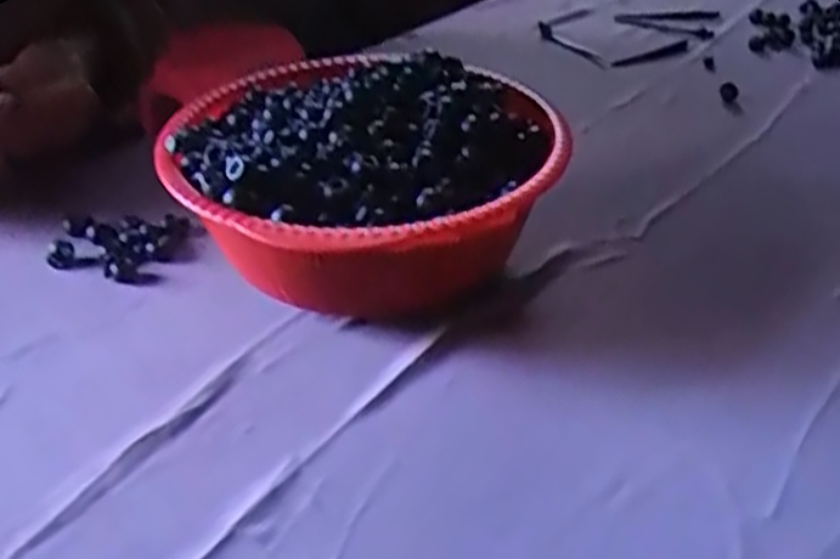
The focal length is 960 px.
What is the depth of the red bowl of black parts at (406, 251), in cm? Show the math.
Edges: (157, 179), (570, 128)
Actual size ≈ 25.7 cm
Apparent size = √((570 - 157)² + (179 - 128)²) = 416 px
Distance = focal length × actual size / apparent size = 960 × 25.7 / 416 = 59.3 cm
